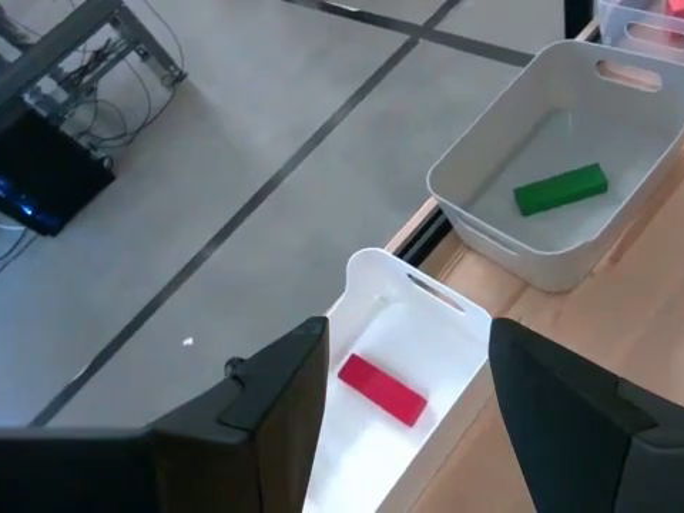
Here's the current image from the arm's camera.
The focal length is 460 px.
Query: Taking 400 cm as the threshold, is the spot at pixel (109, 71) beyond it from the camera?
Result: no
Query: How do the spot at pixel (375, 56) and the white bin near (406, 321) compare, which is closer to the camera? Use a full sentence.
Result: From the camera's viewpoint, the closer of the spot at pixel (375, 56) and the white bin near (406, 321) is the white bin near (406, 321).
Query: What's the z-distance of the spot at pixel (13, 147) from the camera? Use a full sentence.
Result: The camera's distance to the spot at pixel (13, 147) comes out to 219.9 cm.
